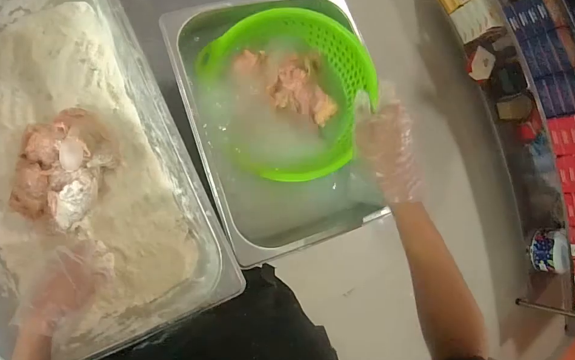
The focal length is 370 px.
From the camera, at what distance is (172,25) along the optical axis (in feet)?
1.347

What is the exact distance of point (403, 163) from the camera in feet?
1.337

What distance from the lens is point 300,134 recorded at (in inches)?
20.25

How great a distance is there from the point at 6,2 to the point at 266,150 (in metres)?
0.450

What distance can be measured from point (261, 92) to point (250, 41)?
7.5 cm

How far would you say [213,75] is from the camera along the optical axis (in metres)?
0.471

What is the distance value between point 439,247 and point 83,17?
1.989ft

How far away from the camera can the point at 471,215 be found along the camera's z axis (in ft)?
6.411

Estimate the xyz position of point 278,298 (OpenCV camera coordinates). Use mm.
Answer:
(-9, 145, 444)

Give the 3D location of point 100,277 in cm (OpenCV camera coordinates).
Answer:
(-22.9, 11.8, 40.3)

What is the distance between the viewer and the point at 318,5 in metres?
0.475

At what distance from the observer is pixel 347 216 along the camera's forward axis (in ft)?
1.648

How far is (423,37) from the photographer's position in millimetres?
1741

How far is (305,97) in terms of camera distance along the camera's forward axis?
0.517 meters

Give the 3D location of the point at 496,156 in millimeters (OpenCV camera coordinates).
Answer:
(1128, -152, 1769)
